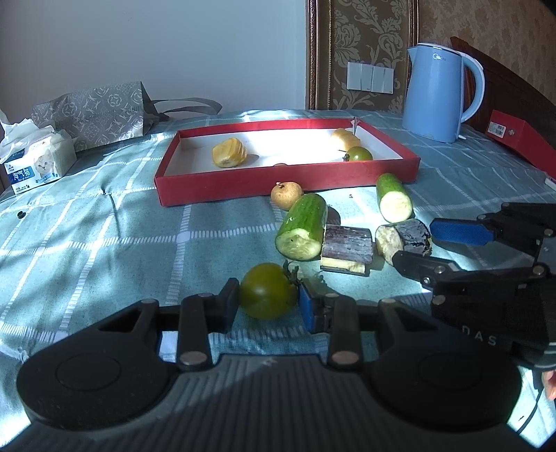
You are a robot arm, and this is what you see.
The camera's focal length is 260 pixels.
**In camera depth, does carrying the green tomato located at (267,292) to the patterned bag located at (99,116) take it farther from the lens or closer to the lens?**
farther

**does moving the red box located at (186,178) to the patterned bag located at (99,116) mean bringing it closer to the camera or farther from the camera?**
farther

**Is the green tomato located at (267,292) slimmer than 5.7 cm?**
Yes

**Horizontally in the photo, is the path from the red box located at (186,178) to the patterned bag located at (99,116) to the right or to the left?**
left

